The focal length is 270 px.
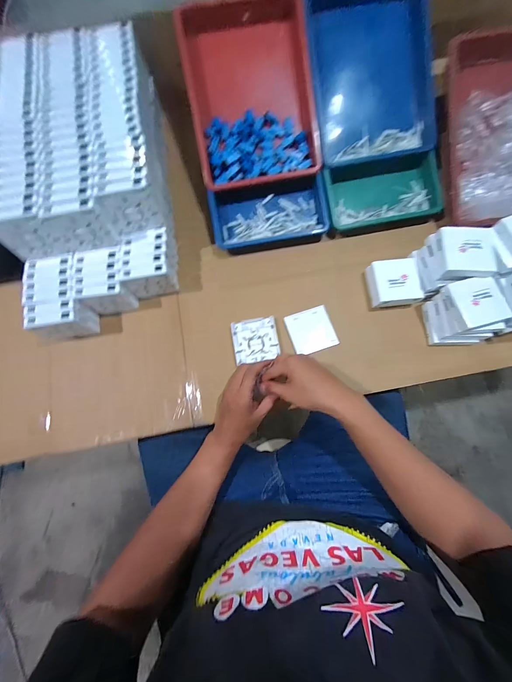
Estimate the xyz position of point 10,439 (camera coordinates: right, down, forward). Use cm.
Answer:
(-54.9, 22.0, 61.1)

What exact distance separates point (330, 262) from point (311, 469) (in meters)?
0.415

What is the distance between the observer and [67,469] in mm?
1163

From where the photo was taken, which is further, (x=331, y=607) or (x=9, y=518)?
(x=9, y=518)

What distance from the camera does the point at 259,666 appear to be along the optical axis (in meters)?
0.209

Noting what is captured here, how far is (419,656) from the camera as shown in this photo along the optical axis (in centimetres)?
20.0

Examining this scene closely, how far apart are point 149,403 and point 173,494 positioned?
0.189 metres

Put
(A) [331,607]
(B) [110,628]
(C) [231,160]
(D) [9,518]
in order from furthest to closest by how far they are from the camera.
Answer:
(D) [9,518] → (C) [231,160] → (B) [110,628] → (A) [331,607]

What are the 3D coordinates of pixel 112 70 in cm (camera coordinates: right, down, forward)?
(-25.5, -48.0, 48.5)

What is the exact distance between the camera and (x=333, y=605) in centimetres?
23.7

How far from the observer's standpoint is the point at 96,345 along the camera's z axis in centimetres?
57.7

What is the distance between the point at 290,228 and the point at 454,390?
1117 mm

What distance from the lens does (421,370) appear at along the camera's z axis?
53.5cm

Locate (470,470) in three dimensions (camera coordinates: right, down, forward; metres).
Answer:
(0.918, 0.552, 1.167)

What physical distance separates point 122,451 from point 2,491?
511 millimetres

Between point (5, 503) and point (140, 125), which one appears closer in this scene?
point (140, 125)

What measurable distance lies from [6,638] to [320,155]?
6.172 feet

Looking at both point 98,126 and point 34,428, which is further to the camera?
point 34,428

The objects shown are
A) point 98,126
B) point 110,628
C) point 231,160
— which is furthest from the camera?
point 231,160

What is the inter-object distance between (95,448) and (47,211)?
0.408 metres

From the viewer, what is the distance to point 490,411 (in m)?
1.211

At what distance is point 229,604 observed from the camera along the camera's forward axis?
10.28 inches

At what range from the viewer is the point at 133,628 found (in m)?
0.310
